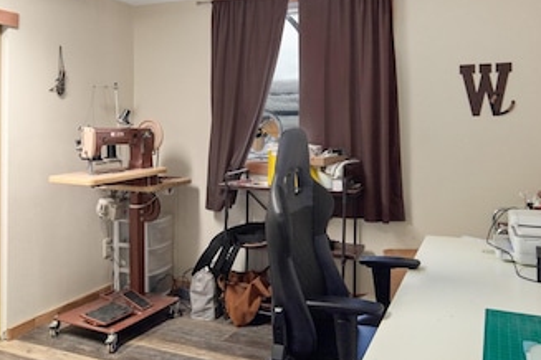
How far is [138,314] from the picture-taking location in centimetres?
341

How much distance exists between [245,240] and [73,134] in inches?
58.8

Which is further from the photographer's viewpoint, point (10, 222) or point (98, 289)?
point (98, 289)

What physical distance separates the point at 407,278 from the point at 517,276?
44 cm

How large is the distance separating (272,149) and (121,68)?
1.48 m

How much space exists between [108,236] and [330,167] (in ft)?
6.35

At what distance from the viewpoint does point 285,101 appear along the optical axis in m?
4.06

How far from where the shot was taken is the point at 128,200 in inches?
154

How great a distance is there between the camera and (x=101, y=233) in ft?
13.3

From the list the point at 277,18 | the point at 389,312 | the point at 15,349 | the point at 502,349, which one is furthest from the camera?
the point at 277,18

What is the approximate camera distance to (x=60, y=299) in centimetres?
365

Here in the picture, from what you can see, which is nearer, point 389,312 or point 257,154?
point 389,312

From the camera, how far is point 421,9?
3.49m

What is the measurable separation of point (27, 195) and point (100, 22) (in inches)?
58.7

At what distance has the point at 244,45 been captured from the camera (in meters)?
3.87

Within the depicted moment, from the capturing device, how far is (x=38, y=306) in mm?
3468

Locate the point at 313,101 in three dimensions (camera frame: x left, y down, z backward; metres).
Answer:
(-0.30, -0.56, -3.67)

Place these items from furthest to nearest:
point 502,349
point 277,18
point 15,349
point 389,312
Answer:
point 277,18
point 15,349
point 389,312
point 502,349

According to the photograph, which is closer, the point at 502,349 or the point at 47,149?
the point at 502,349

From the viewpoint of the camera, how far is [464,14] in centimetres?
339

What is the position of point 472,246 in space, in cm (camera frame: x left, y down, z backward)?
(-103, 34, -261)

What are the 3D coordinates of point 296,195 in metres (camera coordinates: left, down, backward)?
(-0.10, 0.06, -1.97)

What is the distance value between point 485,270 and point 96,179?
2.21 meters
